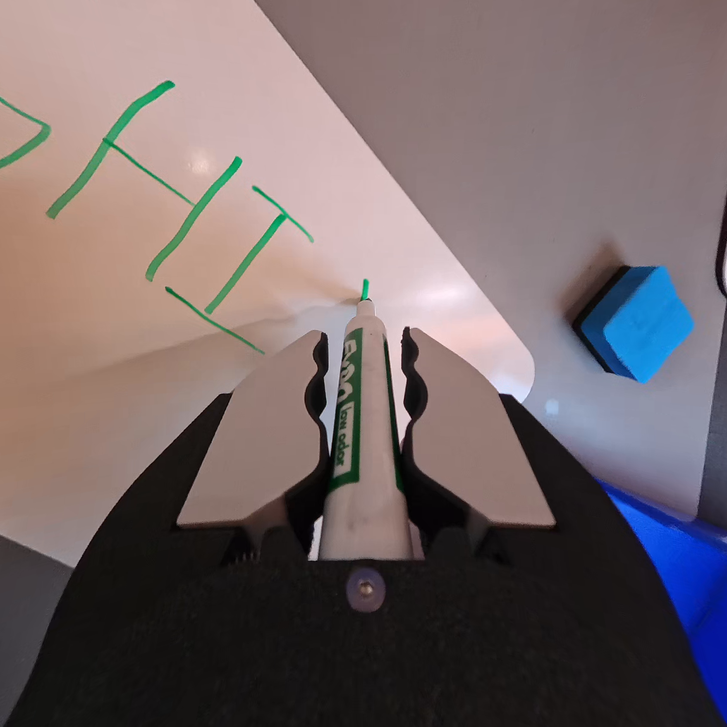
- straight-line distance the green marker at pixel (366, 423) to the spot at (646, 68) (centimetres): 23.5
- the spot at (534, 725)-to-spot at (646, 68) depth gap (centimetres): 12.7
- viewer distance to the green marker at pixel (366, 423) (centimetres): 8.3
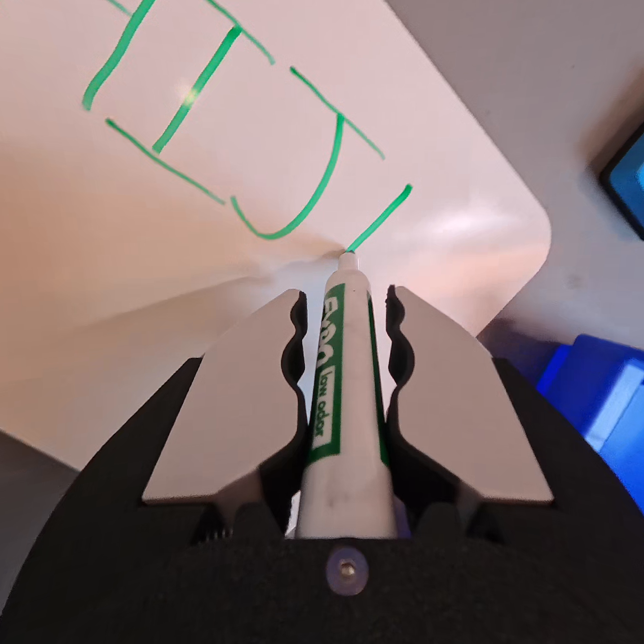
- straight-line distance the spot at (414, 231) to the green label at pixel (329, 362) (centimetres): 9.4
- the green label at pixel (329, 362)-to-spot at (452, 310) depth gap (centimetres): 8.0
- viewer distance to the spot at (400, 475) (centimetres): 7.3
